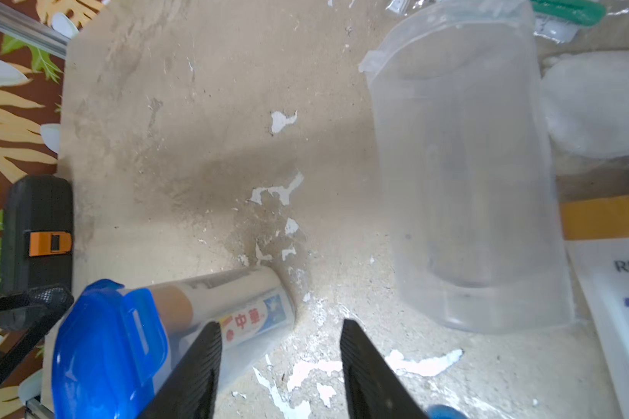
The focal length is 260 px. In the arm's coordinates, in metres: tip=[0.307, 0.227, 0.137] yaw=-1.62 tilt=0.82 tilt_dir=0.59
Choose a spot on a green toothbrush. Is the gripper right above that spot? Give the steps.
Green toothbrush: pixel (572, 9)
Spot straight below the gripper: (368, 282)
Offset right in the image ≈ 0.124 m
Offset up in the image ≈ 0.152 m
Image right, in the arm's axes = (cos(yaw), sin(yaw)) = (cos(-1.62), sin(-1.62)) = (-0.049, -0.999)
Image up, in the arm's axes = (-sin(yaw), cos(yaw)) = (0.999, -0.049)
Move = offset right × image right + offset up × image up = 0.124 × (-0.049, -0.999) + 0.152 × (0.999, -0.049) = (0.146, -0.131) m
New position = tip + move = (0.307, 0.227) + (0.146, -0.131) = (0.453, 0.096) m
Length of the move = √(0.146² + (-0.131)²) = 0.196 m
Lined up (within 0.02 m)? 0.196 ≥ 0.02, so no
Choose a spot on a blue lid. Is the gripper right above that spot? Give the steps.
Blue lid: pixel (112, 349)
Spot straight below the gripper: (368, 282)
Offset right in the image ≈ -0.079 m
Offset up in the image ≈ -0.015 m
Image right, in the arm's axes = (cos(yaw), sin(yaw)) = (cos(-1.62), sin(-1.62)) = (-0.049, -0.999)
Image up, in the arm's axes = (-sin(yaw), cos(yaw)) = (0.999, -0.049)
Move = offset right × image right + offset up × image up = -0.079 × (-0.049, -0.999) + (-0.015) × (0.999, -0.049) = (-0.011, 0.080) m
New position = tip + move = (0.307, 0.227) + (-0.011, 0.080) = (0.296, 0.307) m
Length of the move = √((-0.011)² + 0.080²) = 0.081 m
Lined up (within 0.02 m)? 0.081 ≥ 0.02, so no
